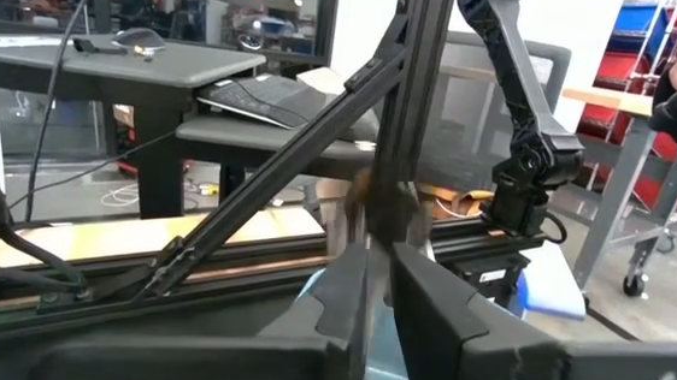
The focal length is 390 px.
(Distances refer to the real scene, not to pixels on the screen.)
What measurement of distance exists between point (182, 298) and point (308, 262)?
0.426 ft

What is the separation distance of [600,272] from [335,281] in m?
2.563

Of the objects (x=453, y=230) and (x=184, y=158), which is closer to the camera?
(x=453, y=230)

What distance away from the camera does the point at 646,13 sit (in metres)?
2.745

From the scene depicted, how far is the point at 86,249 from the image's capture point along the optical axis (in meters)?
0.377

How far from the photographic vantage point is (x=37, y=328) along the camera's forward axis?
276 millimetres

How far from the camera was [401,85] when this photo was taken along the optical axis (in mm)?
339

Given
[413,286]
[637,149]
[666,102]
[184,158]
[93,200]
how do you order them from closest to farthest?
[413,286]
[666,102]
[184,158]
[637,149]
[93,200]

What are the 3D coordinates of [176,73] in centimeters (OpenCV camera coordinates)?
(-26.0, -18.6, 62.2)

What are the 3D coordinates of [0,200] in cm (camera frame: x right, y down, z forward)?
(-23.0, 0.7, 26.4)

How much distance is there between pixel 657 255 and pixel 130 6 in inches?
151.56

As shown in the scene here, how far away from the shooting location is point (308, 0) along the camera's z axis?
10.267ft

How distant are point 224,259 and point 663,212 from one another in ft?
7.945

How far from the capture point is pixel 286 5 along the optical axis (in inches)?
123.27

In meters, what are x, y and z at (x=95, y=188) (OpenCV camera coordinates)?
(-1.465, -0.011, 2.338)

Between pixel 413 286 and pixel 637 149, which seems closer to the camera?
pixel 413 286

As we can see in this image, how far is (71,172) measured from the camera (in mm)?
2481

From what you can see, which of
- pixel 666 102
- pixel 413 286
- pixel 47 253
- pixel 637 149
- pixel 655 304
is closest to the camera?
pixel 413 286

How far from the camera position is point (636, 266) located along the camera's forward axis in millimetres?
1985

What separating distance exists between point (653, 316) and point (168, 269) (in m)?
2.295

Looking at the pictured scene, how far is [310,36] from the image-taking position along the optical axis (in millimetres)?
3226

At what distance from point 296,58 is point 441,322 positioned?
3.251m

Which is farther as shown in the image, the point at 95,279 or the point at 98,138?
the point at 98,138
